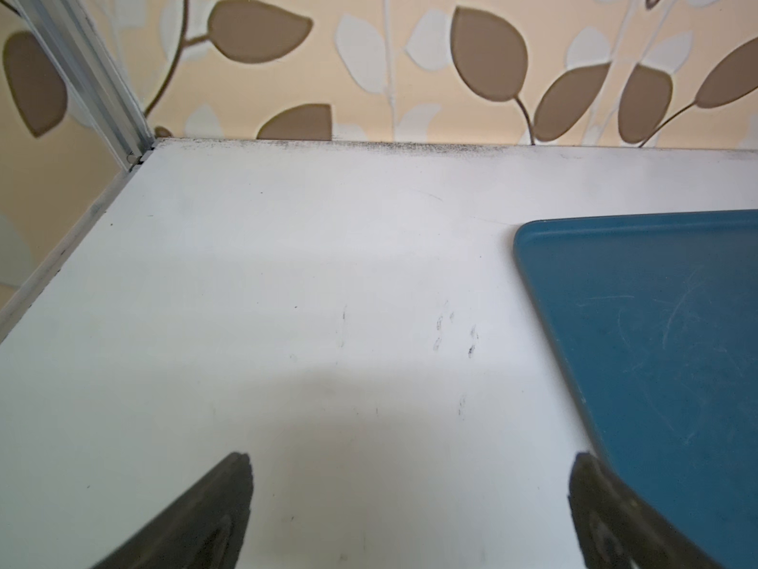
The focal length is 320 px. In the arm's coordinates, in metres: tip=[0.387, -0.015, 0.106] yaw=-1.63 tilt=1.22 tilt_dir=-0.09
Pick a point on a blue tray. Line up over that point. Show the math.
Blue tray: at (708, 315)
Going straight down, the gripper lands at: (398, 525)
Gap right in the image: about 0.237 m
Gap up in the image: about 0.124 m
Image right, in the arm's axes = (cos(yaw), sin(yaw)) = (cos(-1.63), sin(-1.63)) = (-0.059, -0.998)
Image up, in the arm's axes = (-sin(yaw), cos(yaw)) = (0.998, -0.059)
Move = gap right * image right + gap up * image up = 0.237 * (-0.059, -0.998) + 0.124 * (0.998, -0.059) = (0.110, -0.244) m
Target = tip + move = (0.387, -0.015) + (0.110, -0.244) = (0.497, -0.259) m
Length of the move = sqrt(0.110^2 + (-0.244)^2) = 0.268 m
Lined up already (within 0.02 m)? 0.268 >= 0.02, so no
